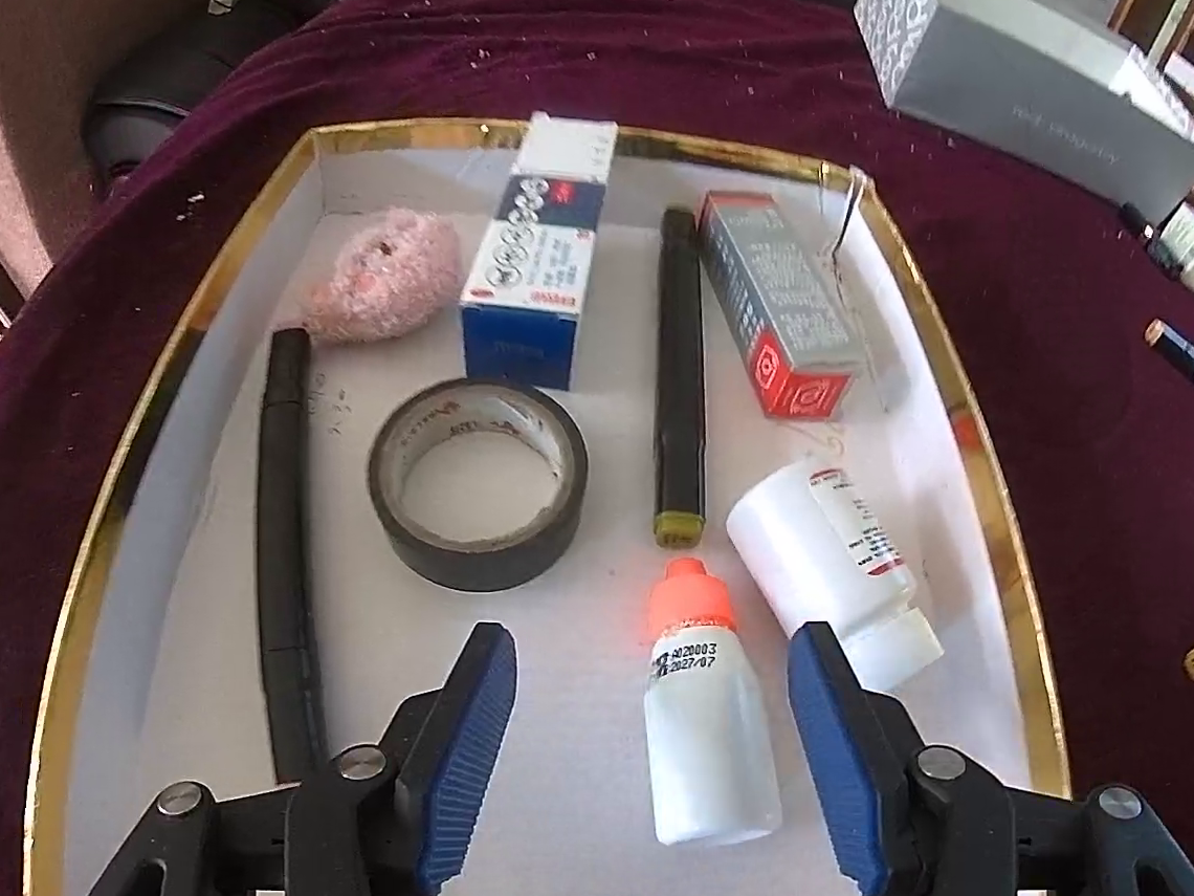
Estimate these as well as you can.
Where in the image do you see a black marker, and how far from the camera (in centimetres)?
(678, 372), 19.3 centimetres
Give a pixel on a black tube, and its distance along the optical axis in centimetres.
(290, 544), 14.4 centimetres
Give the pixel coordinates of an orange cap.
(692, 601)
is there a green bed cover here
No.
